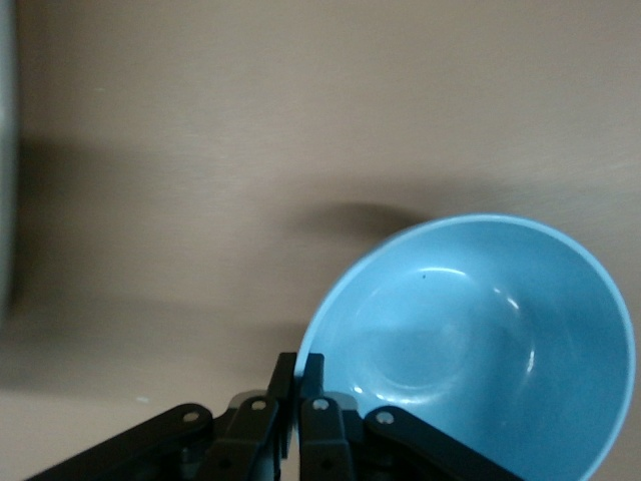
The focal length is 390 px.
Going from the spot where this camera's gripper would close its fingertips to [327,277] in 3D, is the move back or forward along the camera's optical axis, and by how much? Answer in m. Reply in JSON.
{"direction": "forward", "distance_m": 0.025}

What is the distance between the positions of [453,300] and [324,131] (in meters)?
0.096

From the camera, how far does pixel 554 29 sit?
17.0cm

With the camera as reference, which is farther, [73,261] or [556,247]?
[73,261]

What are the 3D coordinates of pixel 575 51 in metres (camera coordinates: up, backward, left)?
(0.086, -0.171, -0.112)

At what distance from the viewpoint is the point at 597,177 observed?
0.589 feet

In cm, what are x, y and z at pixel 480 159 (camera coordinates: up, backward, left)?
(3.9, -17.9, -7.3)

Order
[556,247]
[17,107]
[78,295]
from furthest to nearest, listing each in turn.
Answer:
[78,295], [17,107], [556,247]

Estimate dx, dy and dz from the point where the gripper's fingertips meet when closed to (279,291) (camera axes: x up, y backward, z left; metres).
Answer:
(0.040, -0.027, 0.011)

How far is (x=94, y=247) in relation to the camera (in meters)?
0.189

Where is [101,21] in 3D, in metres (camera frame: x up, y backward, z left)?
(0.100, -0.172, 0.099)

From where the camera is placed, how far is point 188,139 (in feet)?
0.591

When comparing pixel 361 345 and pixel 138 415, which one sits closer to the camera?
pixel 361 345

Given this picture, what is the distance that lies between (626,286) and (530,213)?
61mm

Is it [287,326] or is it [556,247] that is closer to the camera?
[556,247]

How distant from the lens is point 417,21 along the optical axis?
0.559 feet

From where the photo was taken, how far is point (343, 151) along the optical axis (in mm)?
180

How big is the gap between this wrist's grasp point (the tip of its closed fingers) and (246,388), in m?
0.048

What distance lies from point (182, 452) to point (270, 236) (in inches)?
4.05

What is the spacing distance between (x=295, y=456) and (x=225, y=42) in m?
0.209

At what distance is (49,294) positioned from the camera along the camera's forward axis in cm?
19.3

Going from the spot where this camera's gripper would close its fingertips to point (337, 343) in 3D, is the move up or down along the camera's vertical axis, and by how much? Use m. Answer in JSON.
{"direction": "up", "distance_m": 0.019}

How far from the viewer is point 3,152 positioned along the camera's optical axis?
16.3cm

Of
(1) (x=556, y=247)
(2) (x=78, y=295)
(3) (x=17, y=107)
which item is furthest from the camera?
(2) (x=78, y=295)

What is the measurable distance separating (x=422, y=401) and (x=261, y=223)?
0.112 m

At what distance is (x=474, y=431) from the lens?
0.565 ft

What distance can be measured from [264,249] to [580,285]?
0.133 m
